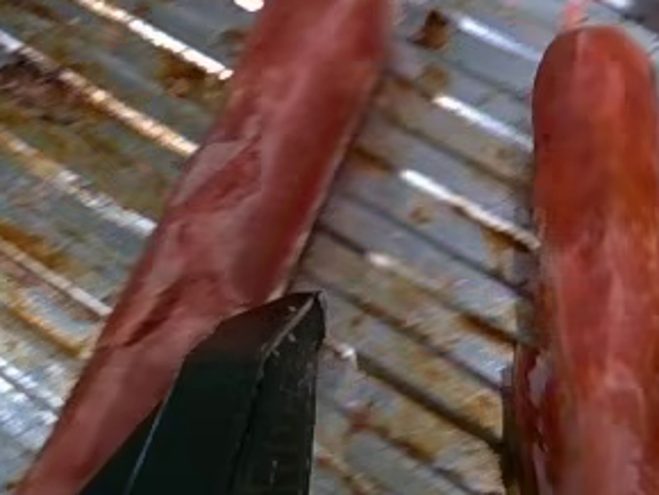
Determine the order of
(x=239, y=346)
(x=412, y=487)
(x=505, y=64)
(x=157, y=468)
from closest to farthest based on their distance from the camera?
(x=157, y=468) → (x=239, y=346) → (x=412, y=487) → (x=505, y=64)

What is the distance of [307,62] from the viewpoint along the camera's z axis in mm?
128

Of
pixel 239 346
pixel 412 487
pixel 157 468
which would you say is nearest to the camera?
pixel 157 468

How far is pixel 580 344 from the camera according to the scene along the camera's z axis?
103mm

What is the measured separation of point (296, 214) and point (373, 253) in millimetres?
16

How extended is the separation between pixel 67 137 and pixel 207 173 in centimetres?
3.5

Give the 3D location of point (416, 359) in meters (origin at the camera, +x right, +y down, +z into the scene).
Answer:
(0.012, 0.016, 0.126)

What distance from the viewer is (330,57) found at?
0.424ft

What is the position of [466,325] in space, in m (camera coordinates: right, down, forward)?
(0.020, 0.011, 0.126)

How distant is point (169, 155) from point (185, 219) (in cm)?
2.6

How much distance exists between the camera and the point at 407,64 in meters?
0.149

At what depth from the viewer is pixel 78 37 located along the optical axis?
0.155 meters

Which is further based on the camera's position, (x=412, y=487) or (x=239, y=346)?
(x=412, y=487)

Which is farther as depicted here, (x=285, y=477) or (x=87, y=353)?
(x=87, y=353)

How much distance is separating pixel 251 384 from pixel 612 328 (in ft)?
0.148

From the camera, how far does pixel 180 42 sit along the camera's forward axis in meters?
0.153

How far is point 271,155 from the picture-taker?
0.403 ft

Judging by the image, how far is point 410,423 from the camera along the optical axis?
12.2 cm

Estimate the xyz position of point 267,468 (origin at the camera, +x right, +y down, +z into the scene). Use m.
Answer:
(-0.005, 0.020, 0.082)

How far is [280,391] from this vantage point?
0.095m

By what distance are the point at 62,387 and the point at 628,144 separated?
0.084 meters

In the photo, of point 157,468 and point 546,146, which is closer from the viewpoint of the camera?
point 157,468

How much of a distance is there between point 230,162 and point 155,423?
55mm
